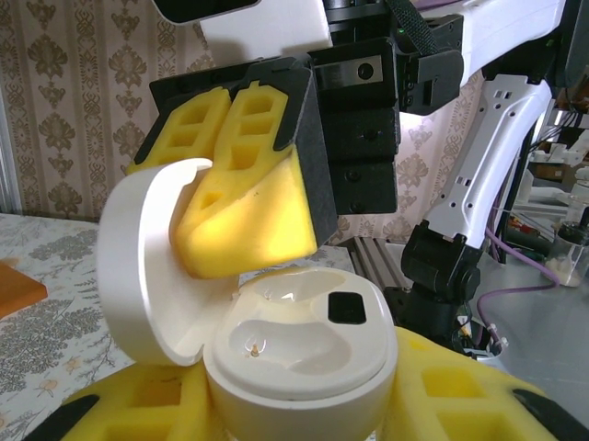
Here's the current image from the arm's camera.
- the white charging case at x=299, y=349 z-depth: 68 mm.
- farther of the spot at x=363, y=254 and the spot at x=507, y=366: The spot at x=363, y=254.
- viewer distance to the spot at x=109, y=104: 672 mm.
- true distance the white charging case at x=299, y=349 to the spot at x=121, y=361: 389 mm.
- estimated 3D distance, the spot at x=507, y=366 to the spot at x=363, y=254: 306 mm.
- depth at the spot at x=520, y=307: 586 mm.
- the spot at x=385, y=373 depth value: 63 mm.
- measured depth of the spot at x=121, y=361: 383 mm.
